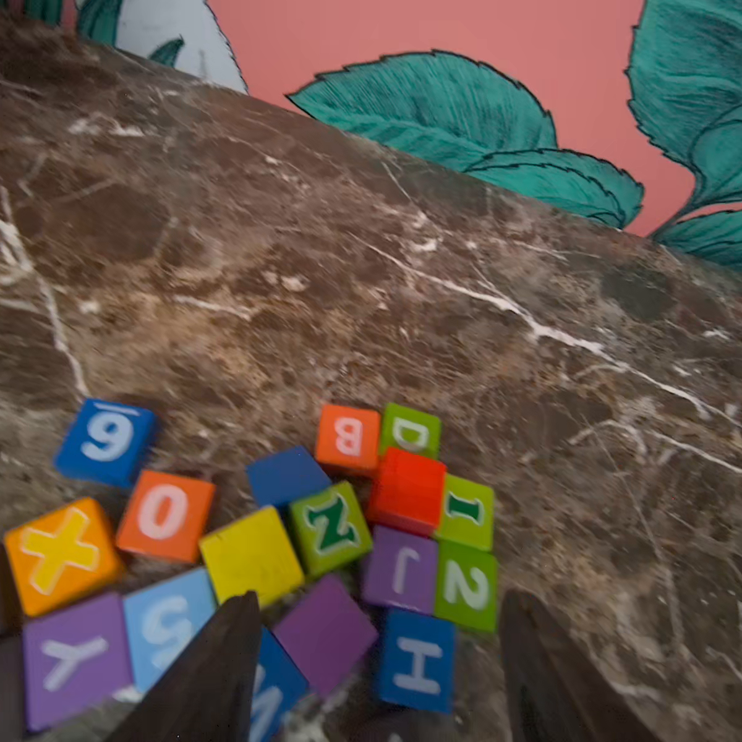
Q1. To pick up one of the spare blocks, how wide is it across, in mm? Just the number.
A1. 31

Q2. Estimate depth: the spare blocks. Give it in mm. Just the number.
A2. 168

